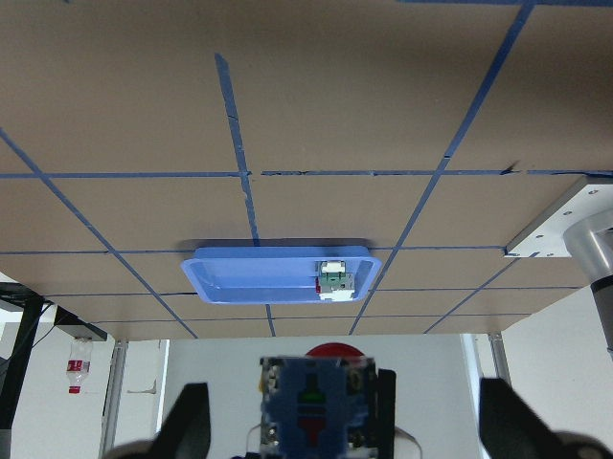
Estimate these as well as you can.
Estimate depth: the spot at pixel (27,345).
Close to 111.6 cm.
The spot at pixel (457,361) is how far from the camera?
The depth is 207.0 cm.
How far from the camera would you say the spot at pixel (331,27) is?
I'd say 34.6 cm.
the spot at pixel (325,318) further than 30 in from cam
yes
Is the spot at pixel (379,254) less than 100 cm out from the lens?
yes
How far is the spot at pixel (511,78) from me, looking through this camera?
The depth is 40.4 cm.
